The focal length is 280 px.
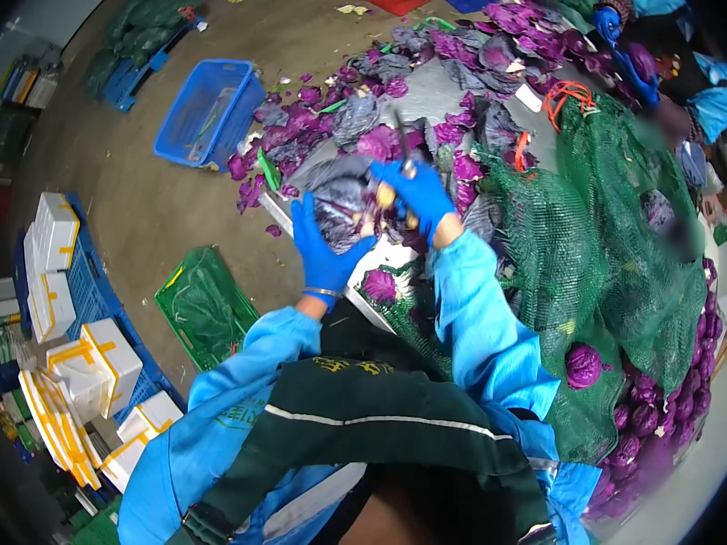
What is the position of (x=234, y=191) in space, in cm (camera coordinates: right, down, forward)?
(-68.4, -43.1, 132.2)

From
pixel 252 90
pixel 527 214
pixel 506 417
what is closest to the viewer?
pixel 506 417

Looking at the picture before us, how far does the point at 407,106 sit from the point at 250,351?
55.3 cm

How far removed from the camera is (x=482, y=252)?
0.329m

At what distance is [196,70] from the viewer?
0.958 metres

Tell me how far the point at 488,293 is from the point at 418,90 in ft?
1.530

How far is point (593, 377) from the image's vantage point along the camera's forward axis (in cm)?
42.4

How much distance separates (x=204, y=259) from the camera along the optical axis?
1165mm

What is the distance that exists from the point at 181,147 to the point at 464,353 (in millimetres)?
1620

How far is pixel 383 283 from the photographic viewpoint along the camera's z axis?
0.537m

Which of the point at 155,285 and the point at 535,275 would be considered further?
the point at 155,285

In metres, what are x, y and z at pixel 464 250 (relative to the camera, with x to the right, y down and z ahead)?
(0.123, -0.026, 0.324)

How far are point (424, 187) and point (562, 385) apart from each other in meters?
0.531

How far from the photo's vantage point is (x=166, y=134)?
1.067 meters

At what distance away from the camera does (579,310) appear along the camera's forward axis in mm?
412

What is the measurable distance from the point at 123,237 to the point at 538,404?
2.325 meters

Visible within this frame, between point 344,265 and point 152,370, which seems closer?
point 344,265

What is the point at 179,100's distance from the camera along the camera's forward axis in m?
1.023

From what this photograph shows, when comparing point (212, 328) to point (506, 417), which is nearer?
point (506, 417)

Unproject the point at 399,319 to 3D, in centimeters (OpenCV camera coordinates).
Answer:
(6.9, 9.0, 53.1)

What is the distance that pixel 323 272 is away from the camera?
400mm

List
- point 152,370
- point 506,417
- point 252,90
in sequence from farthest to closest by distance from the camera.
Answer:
point 152,370
point 252,90
point 506,417

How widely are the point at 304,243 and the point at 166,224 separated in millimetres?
1548
